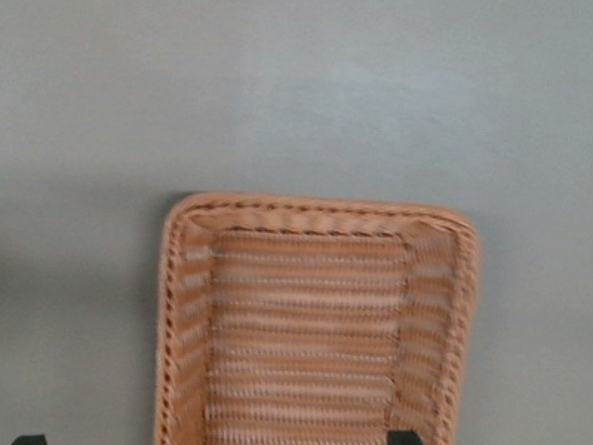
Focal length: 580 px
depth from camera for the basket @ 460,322 Roughly 18.3 inches
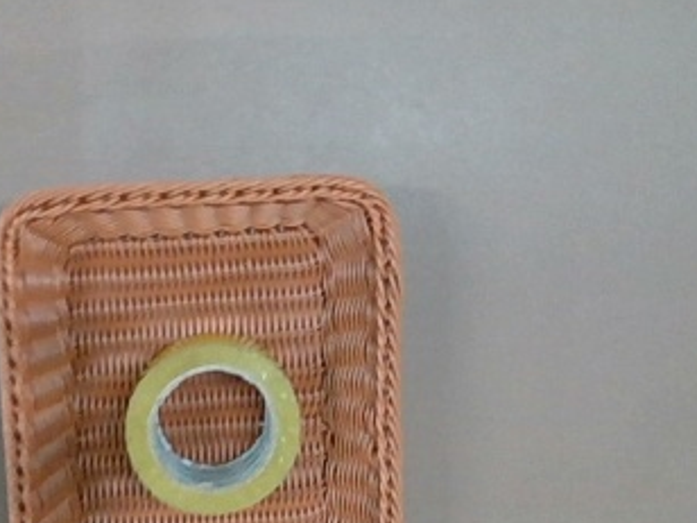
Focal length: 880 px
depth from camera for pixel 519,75 Roughly 24.1 inches
